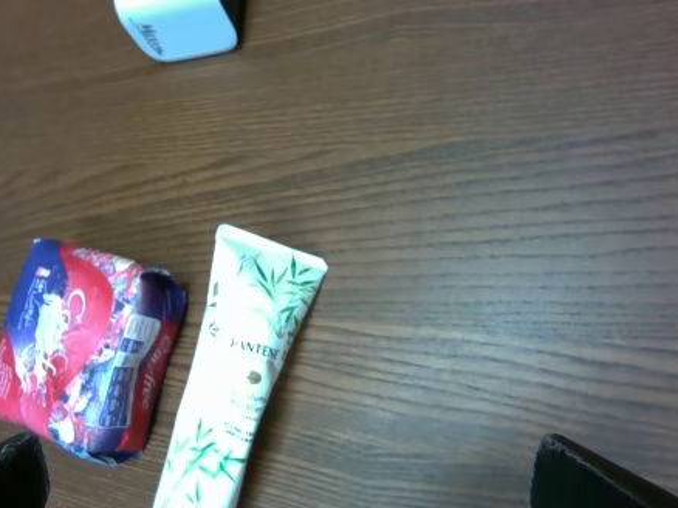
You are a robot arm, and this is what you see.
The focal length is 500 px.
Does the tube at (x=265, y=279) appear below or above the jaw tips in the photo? Above.
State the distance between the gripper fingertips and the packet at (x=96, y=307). 26 cm.
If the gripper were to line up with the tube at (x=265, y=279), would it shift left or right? Left.
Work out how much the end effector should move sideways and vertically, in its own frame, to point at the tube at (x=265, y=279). Left by 1 cm and down by 6 cm.
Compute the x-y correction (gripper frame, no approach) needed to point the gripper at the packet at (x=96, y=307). Left by 12 cm and down by 8 cm.
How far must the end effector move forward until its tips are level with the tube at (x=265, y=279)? 20 cm.
